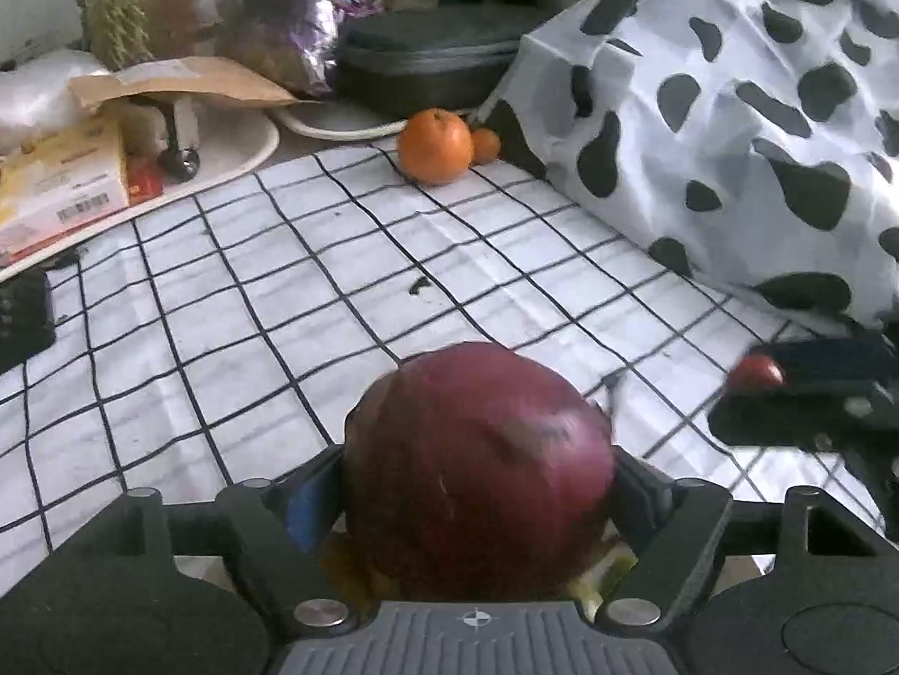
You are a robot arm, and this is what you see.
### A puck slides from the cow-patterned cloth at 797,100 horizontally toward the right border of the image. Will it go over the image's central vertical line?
no

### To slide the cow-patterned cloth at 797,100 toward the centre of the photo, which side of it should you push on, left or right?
right

